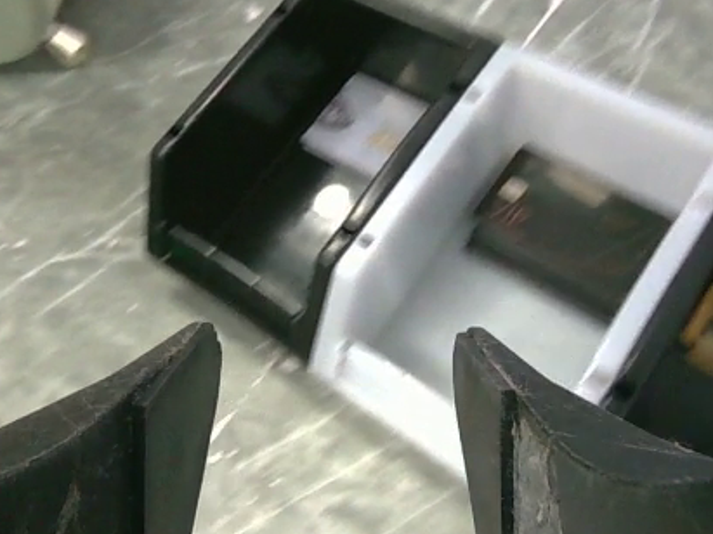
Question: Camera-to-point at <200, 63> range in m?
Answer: Estimated at 0.470m.

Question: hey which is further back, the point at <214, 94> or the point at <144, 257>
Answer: The point at <144, 257> is deeper.

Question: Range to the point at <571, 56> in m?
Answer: Estimated at 0.411m.

